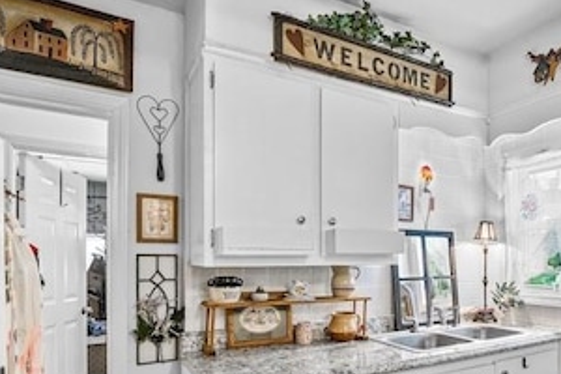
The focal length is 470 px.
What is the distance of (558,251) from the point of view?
2.59 m

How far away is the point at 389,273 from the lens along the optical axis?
2739 millimetres

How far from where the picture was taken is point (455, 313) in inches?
110

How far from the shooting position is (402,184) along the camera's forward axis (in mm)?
2860

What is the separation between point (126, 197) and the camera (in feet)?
7.95

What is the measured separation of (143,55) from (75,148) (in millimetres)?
1511

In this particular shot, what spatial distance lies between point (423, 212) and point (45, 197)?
301 cm

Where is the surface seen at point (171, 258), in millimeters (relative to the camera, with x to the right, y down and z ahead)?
(-489, 364, 2445)

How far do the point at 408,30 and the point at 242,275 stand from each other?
1.65 meters

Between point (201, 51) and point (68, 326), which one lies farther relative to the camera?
point (68, 326)

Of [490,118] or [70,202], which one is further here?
[70,202]

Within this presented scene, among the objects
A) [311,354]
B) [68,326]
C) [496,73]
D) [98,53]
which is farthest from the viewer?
[68,326]

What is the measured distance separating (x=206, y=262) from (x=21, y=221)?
221cm

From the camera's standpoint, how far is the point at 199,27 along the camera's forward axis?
7.64ft

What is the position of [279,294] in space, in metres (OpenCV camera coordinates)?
(0.01, 0.56, 2.48)

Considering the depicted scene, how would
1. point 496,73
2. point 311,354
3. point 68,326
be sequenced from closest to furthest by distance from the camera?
1. point 311,354
2. point 496,73
3. point 68,326

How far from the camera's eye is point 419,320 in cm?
270

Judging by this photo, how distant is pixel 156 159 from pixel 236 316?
2.75 feet

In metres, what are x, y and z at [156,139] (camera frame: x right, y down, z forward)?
(-0.54, -0.20, 2.54)

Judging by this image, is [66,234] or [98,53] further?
[66,234]

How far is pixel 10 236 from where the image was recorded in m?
3.20

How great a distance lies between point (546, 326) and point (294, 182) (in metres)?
1.77

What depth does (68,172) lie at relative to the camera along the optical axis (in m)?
4.76
